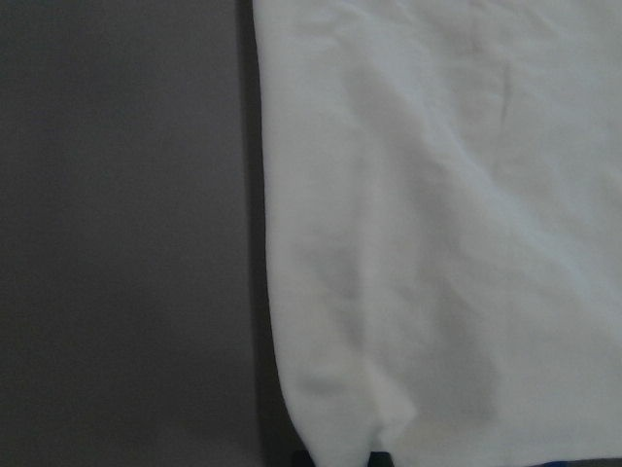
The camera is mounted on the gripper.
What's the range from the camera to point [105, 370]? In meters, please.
Around 0.146 meters.

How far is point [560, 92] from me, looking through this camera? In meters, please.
About 0.178 meters from the camera.

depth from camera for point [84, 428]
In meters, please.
Around 0.143 meters.

